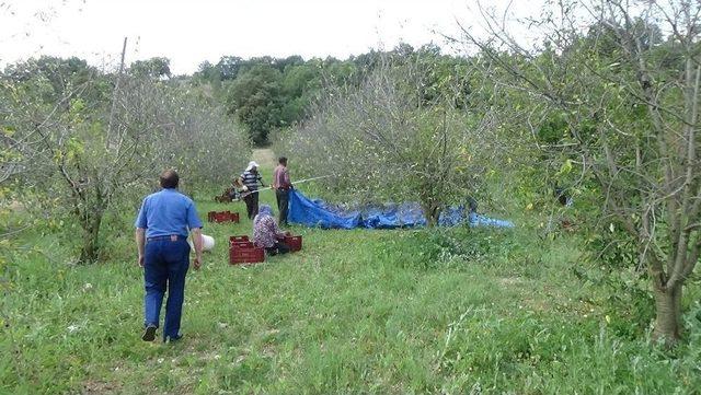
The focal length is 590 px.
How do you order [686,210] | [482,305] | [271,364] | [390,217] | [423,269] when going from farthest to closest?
[390,217], [423,269], [482,305], [271,364], [686,210]

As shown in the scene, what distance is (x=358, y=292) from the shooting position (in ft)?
20.5

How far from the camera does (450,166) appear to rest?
955 cm

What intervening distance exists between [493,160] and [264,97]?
40.2 metres

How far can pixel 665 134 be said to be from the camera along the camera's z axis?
385 centimetres

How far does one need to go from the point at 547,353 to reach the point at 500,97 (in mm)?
2290

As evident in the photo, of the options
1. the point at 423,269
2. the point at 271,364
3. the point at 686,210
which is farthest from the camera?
the point at 423,269

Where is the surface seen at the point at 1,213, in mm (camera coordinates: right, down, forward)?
(-2064, 97, 3506)

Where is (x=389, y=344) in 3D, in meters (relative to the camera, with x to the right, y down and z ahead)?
(0.30, 1.15, 4.64)

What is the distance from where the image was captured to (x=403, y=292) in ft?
20.6

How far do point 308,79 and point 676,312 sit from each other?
40090 millimetres

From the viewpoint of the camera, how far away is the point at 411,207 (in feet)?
38.3

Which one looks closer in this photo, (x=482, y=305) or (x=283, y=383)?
(x=283, y=383)

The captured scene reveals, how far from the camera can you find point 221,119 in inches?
867

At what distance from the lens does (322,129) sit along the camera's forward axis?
800 inches

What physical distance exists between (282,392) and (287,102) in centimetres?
4206

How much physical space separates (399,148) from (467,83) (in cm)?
256

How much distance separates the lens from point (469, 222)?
9781 mm

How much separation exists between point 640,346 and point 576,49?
2041 millimetres

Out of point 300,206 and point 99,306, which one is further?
point 300,206

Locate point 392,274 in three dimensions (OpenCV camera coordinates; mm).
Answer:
(502, 912, 7051)

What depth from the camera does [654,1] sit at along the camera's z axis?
3436 mm
